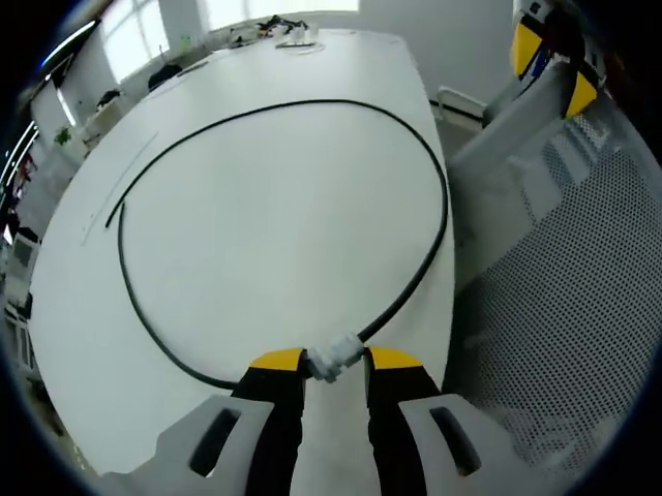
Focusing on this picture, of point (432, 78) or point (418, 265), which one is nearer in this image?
point (418, 265)

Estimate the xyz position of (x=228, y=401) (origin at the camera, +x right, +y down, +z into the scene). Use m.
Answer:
(-0.035, 0.050, 0.053)

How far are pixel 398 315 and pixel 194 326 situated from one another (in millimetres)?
179

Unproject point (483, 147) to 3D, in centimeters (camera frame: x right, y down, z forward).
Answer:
(17.5, -12.0, 19.3)

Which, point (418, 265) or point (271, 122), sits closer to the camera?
point (418, 265)

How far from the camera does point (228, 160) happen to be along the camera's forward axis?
0.250 meters

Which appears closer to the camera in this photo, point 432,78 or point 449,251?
point 449,251

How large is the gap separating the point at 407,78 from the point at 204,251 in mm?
584

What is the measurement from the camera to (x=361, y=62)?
1.506 feet

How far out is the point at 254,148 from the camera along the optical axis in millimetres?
259

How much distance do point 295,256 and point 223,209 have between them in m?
0.102

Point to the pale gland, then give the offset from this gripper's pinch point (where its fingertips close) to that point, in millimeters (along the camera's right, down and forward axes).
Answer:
[336,360], offset (-2, -5, -18)

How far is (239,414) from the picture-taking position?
50mm

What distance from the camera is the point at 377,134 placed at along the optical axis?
0.272 metres

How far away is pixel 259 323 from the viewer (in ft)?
0.538

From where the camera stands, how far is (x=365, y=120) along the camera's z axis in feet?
0.950

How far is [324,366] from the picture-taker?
0.095 meters

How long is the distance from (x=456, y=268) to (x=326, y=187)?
0.160 meters
